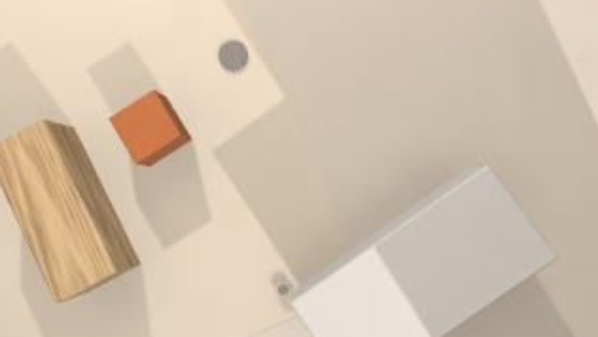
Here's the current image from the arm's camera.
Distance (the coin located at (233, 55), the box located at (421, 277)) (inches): 7.1
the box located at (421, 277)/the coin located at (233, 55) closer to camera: box
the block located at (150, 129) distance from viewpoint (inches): 15.8
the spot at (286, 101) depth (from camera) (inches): 16.9
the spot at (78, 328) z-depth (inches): 17.0
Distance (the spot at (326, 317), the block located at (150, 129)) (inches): 5.9
